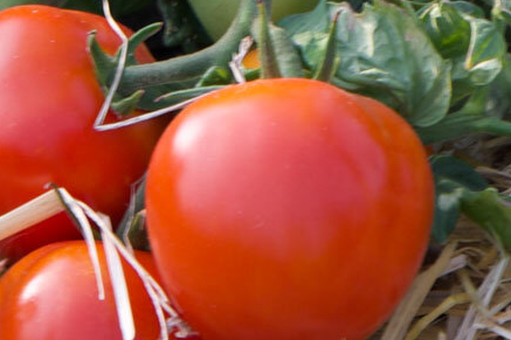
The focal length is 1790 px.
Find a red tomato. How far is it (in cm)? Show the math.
Position in the image: (287, 217)
Endpoints: (198, 330), (378, 103)
Apparent span = sqrt((378 - 198)^2 + (330 - 103)^2) = 290 px
True span ≈ 6.9 cm
Depth = focal length * true span / apparent span = 1790 * 6.9 / 290 = 42.6 cm
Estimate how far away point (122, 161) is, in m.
0.479
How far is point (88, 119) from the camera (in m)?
0.472
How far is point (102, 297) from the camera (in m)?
0.453
